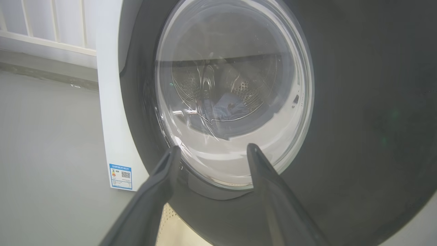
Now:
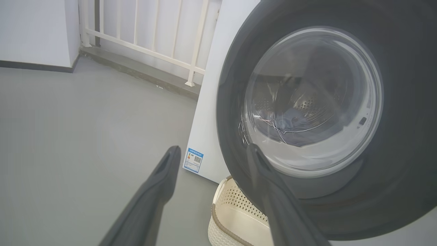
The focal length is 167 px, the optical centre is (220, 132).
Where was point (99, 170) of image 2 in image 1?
out of view
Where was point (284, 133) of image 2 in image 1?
[218, 125]
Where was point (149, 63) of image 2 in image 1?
[56, 57]
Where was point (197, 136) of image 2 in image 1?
[114, 147]
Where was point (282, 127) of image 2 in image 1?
[215, 119]
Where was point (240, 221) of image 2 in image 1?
[191, 231]
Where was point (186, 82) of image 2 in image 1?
hidden
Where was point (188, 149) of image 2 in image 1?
[109, 165]
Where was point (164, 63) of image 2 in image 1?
[76, 55]
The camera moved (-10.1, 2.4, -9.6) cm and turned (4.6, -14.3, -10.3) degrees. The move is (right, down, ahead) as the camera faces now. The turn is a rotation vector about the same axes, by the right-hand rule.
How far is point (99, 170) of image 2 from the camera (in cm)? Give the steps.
Match in image 1: out of view, so can't triangulate
Estimated depth ≈ 62.0 cm
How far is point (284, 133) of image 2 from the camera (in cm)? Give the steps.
Match in image 1: (218, 125)
Lens distortion: small
Without the rotation = (218, 125) rotated by (-4.6, 14.3, 10.3) degrees = (260, 142)
Disparity in x = 260 - 284 = -24 px
Pixels from centre = 260 - 220 = 40 px
Depth = (focal length * move right - pixels from centre * move ahead) / disparity = (167 * (-10.1) - 40 * (-9.6)) / (-24) = (-1686.7 - (-384)) / (-24) = -1302.7 / (-24) = 54.3 cm
